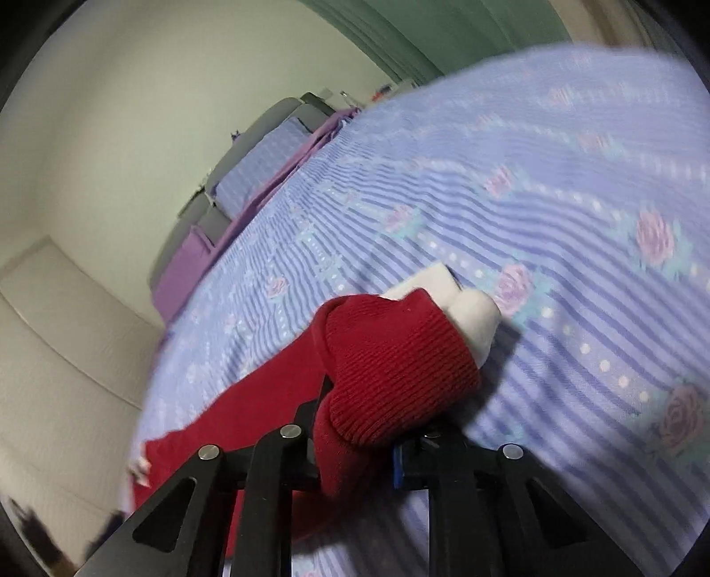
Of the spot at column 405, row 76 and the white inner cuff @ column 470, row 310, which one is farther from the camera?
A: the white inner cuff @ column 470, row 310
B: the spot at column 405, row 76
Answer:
B: the spot at column 405, row 76
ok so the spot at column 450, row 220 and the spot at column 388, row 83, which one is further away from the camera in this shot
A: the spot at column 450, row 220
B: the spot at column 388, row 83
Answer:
B: the spot at column 388, row 83
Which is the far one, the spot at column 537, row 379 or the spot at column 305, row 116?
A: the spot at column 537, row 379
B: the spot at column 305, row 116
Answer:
B: the spot at column 305, row 116
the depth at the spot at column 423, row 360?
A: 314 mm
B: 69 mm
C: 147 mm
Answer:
B: 69 mm
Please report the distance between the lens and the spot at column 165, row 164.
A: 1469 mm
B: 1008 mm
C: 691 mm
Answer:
A: 1469 mm
